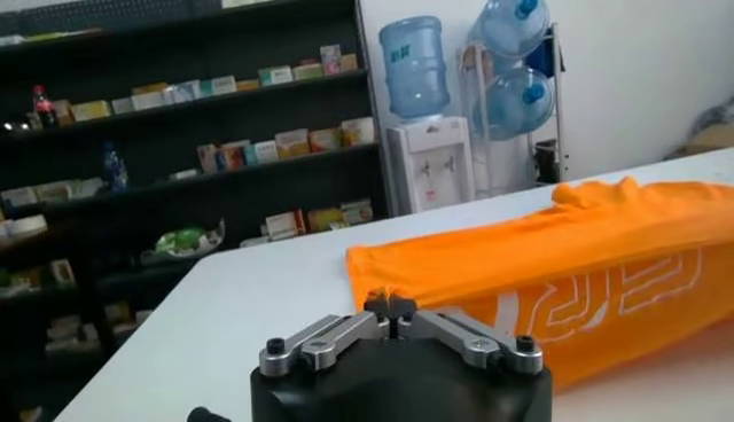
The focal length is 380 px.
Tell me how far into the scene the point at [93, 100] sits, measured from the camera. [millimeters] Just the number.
1722

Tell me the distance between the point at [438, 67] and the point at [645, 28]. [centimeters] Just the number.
118.1

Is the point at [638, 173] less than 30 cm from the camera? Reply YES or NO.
NO.

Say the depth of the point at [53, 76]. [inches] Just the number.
66.3

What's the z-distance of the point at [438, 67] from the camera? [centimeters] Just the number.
156.9

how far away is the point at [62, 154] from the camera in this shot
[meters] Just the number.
1.761

